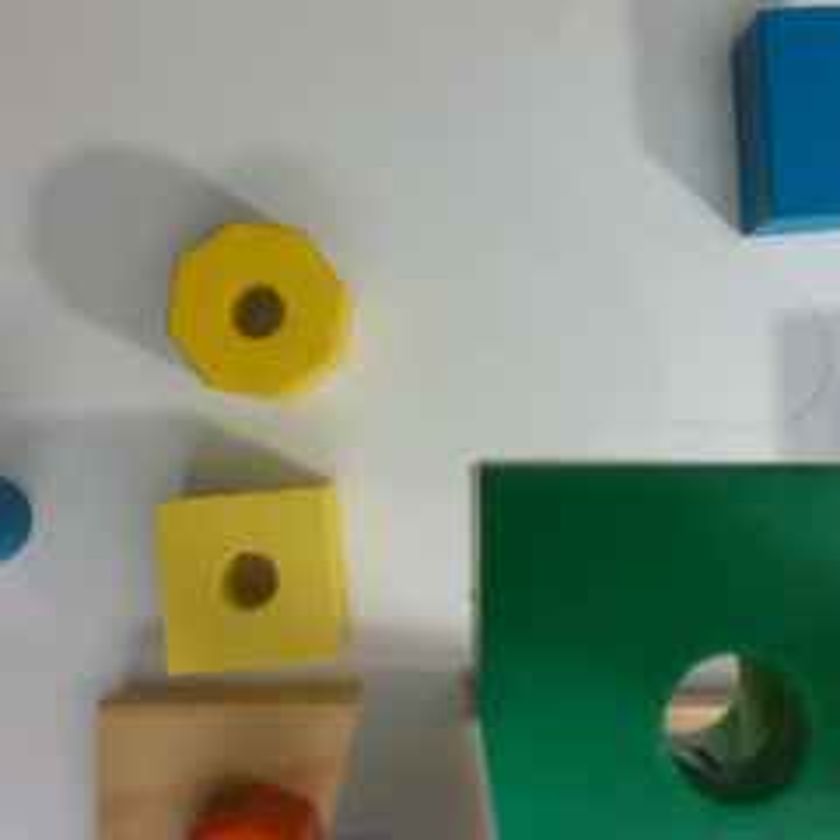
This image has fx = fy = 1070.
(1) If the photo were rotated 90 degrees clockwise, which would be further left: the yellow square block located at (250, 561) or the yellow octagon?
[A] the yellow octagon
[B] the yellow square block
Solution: [B] the yellow square block
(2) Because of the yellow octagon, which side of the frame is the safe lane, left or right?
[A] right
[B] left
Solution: [A] right
